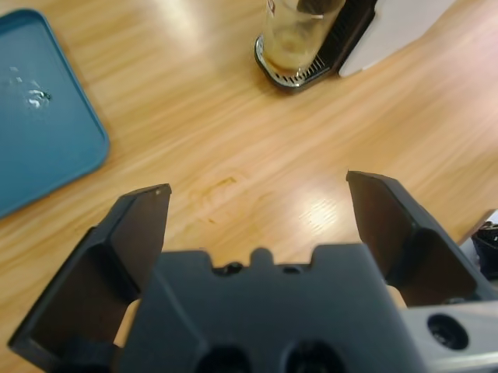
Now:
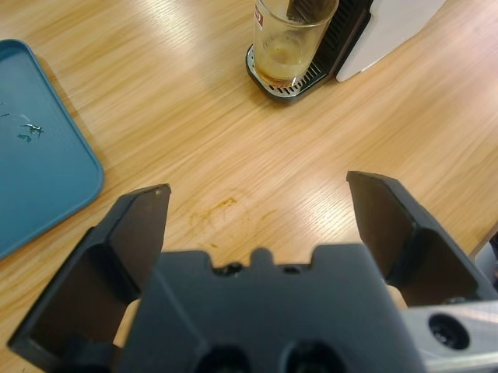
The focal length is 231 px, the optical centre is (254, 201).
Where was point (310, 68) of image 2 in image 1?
[315, 61]
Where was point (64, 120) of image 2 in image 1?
[75, 90]
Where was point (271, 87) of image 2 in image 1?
[277, 75]
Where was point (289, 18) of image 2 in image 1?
[299, 10]
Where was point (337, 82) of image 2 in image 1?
[339, 78]
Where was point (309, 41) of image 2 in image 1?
[316, 34]
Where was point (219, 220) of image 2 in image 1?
[218, 197]
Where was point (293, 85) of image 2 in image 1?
[298, 75]
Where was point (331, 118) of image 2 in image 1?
[331, 110]
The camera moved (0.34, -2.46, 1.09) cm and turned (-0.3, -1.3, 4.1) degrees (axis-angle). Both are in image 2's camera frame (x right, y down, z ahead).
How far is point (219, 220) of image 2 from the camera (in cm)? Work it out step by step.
Same point in image 1: (218, 197)
Lens distortion: small
Without the rotation = (218, 197) rotated by (0.3, 1.3, -4.1) degrees = (223, 198)
Parallax in y = 198 - 220 = -22 px
Pixels from centre = 198 - 201 = -3 px
Depth = (focal length * move down - pixels from centre * move ahead) / parallax = (231 * (-2.46) - (-3) * 1.09) / (-22) = (-568.26 - (-3.27)) / (-22) = -564.99 / (-22) = 25.7 cm
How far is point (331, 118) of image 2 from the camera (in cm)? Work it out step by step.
Same point in image 1: (331, 110)
Lens distortion: small
Without the rotation = (331, 110) rotated by (0.3, 1.3, -4.1) degrees = (330, 102)
Parallax in y = 102 - 118 = -16 px
Pixels from centre = 102 - 201 = -99 px
Depth = (focal length * move down - pixels from centre * move ahead) / parallax = (231 * (-2.46) - (-99) * 1.09) / (-16) = (-568.26 - (-107.91)) / (-16) = -460.35 / (-16) = 28.8 cm
